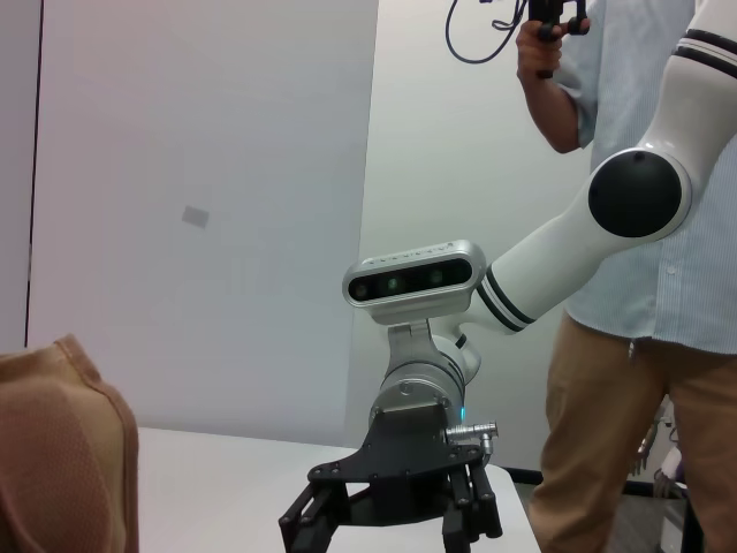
| more remote of point column 207, row 310 and the person at column 645, row 347 | The person at column 645, row 347 |
| point column 344, row 377 distance from lens | 90.4 cm |
| point column 129, row 183 depth (from camera) | 86.6 cm |
| nearer to lens (point column 640, row 417 / point column 480, row 139) | Point column 640, row 417 |
| direct distance the person at column 645, row 347–point column 640, row 417 | 13.6 cm |
| true distance point column 706, row 300 to point column 119, row 247 | 80.2 cm |
| point column 119, row 247 distance to camera | 87.6 cm |
| point column 706, row 300 z distance from camera | 100.3 cm |
